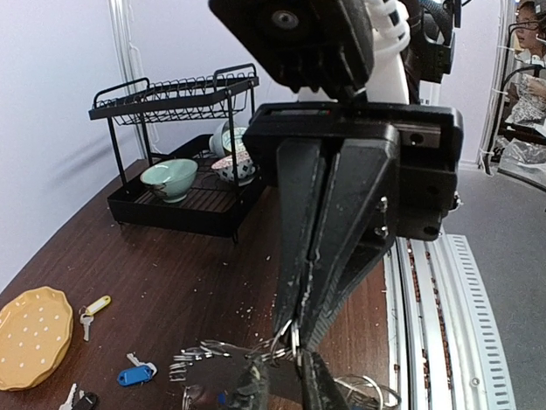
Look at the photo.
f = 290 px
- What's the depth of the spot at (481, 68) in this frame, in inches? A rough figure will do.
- It's 22 inches away.
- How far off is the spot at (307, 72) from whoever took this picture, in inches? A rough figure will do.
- Around 3 inches.
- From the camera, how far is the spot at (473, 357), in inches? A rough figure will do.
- 11 inches from the camera.
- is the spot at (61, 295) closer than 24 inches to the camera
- yes
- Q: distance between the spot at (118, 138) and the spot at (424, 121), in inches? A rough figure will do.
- ~34 inches
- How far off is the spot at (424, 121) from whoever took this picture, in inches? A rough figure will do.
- That's 4 inches.
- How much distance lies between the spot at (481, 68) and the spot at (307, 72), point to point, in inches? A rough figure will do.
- Roughly 30 inches.
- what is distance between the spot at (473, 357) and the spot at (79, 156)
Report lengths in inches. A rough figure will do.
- Estimated: 35 inches.
